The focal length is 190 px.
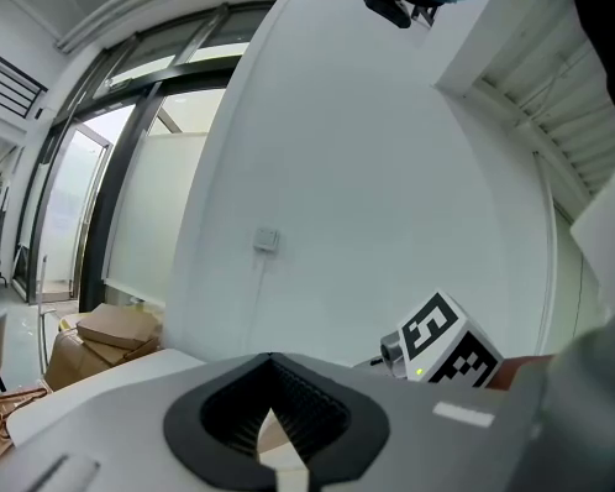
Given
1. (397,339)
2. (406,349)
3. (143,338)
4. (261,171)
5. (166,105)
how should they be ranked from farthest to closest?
(166,105) > (261,171) > (143,338) > (397,339) > (406,349)

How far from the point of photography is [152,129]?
1.225 meters

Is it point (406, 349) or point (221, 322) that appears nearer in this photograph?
point (406, 349)

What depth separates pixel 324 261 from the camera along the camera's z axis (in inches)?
27.59

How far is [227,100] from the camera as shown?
2.571 feet

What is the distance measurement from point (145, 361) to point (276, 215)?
0.723 meters

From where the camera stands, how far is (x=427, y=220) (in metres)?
0.765

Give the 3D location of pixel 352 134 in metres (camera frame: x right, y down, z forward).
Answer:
(0.216, -0.503, 0.794)

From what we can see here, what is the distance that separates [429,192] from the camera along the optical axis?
2.578 ft

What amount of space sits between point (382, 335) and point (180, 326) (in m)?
0.823

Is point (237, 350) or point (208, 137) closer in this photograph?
point (237, 350)

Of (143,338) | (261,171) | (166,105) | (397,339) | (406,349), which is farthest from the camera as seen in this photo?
(166,105)

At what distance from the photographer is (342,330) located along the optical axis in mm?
667

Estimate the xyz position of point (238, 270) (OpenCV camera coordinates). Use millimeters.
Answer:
(-261, 91, 673)

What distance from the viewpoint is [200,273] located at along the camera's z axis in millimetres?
659

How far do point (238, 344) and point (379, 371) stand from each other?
2.018ft

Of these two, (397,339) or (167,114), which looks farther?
(167,114)

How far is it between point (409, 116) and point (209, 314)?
1338 mm

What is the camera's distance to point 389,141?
0.805 m

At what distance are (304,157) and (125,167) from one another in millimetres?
1473

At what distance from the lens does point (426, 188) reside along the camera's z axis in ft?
2.583

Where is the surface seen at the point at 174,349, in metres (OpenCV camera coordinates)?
(-0.552, 0.440, 0.589)

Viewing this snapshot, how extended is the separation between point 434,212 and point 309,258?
59.5 centimetres
